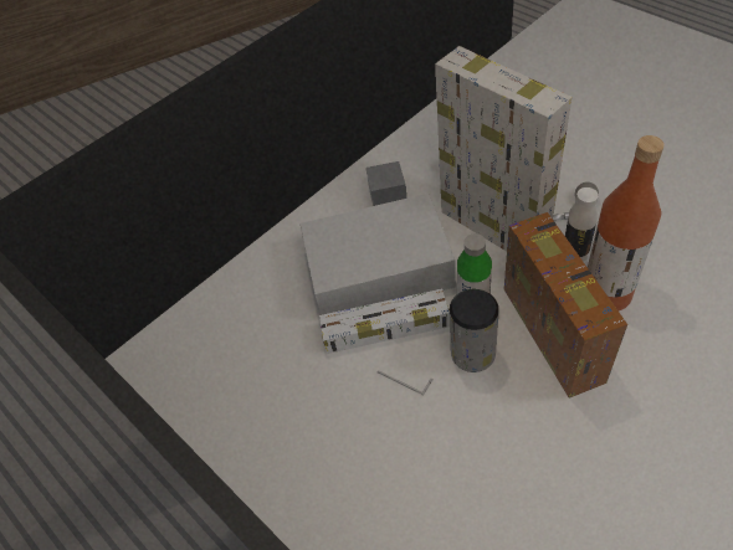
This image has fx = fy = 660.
range to the can at <473, 329>:
852 millimeters
dist the bottle at <473, 265> to the block at <386, 183>:
274 millimeters
closer to viewer the block at <386, 183> vs point <601, 349>:
Point <601, 349>
depth at the bottle at <473, 265>:
912 millimeters
